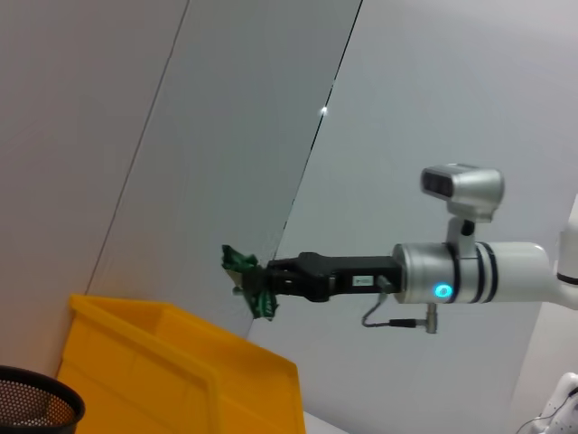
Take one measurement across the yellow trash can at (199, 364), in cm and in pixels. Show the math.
Actual size ≈ 21.9 cm
Edges: (60, 364), (293, 364)
Size in pixels = 293 - 60 = 233 px
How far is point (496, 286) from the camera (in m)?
0.484
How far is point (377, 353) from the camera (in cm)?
82.8
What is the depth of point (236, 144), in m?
0.701
